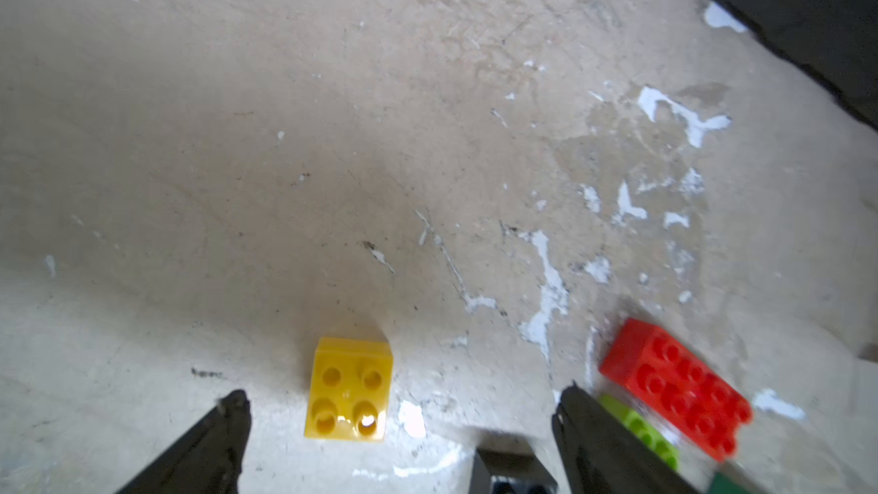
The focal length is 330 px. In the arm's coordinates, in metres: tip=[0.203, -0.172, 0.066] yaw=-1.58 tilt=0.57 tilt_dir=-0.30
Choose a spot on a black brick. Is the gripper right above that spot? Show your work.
Black brick: at (510, 485)
Spot straight below the gripper: (393, 360)
Error right in the image ≈ 0.050 m
Error up in the image ≈ -0.051 m
Image right, in the arm's axes = (cos(yaw), sin(yaw)) = (cos(-1.58), sin(-1.58)) = (-0.009, -1.000)
Image up, in the arm's axes = (-sin(yaw), cos(yaw)) = (1.000, -0.009)
Move = error right × image right + error up × image up = 0.050 × (-0.009, -1.000) + (-0.051) × (1.000, -0.009) = (-0.051, -0.050) m
Target = tip + move = (0.203, -0.172) + (-0.051, -0.050) = (0.152, -0.222) m
Length of the move = √((-0.051)² + (-0.050)²) = 0.071 m
Lined up (within 0.02 m)? 0.071 ≥ 0.02, so no
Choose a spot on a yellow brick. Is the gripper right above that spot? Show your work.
Yellow brick: at (348, 388)
Spot straight below the gripper: (393, 360)
Error right in the image ≈ -0.018 m
Error up in the image ≈ -0.008 m
Image right, in the arm's axes = (cos(yaw), sin(yaw)) = (cos(-1.58), sin(-1.58)) = (-0.009, -1.000)
Image up, in the arm's axes = (-sin(yaw), cos(yaw)) = (1.000, -0.009)
Move = error right × image right + error up × image up = -0.018 × (-0.009, -1.000) + (-0.008) × (1.000, -0.009) = (-0.008, 0.018) m
Target = tip + move = (0.203, -0.172) + (-0.008, 0.018) = (0.195, -0.154) m
Length of the move = √((-0.008)² + 0.018²) = 0.01970 m
Lined up (within 0.02 m)? 0.01970 < 0.02, so yes
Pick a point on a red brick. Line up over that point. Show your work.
Red brick: at (676, 386)
Spot straight below the gripper: (393, 360)
Error right in the image ≈ 0.134 m
Error up in the image ≈ -0.019 m
Image right, in the arm's axes = (cos(yaw), sin(yaw)) = (cos(-1.58), sin(-1.58)) = (-0.009, -1.000)
Image up, in the arm's axes = (-sin(yaw), cos(yaw)) = (1.000, -0.009)
Move = error right × image right + error up × image up = 0.134 × (-0.009, -1.000) + (-0.019) × (1.000, -0.009) = (-0.020, -0.134) m
Target = tip + move = (0.203, -0.172) + (-0.020, -0.134) = (0.183, -0.306) m
Length of the move = √((-0.020)² + (-0.134)²) = 0.135 m
Lined up before the move (within 0.02 m)? 0.135 ≥ 0.02, so no
